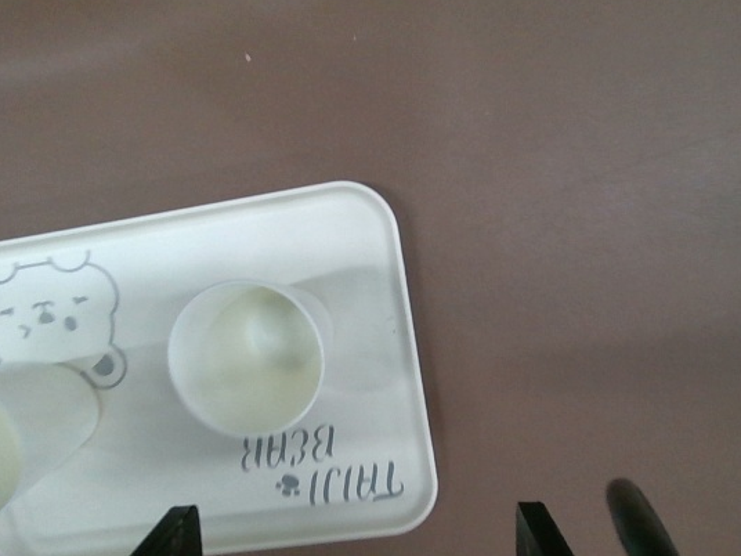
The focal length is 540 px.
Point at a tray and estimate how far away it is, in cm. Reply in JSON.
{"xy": [351, 473], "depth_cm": 34.5}
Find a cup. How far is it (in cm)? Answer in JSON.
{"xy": [246, 342], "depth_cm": 33.9}
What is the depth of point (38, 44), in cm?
32.4
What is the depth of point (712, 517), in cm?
33.6
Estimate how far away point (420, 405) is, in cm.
33.4
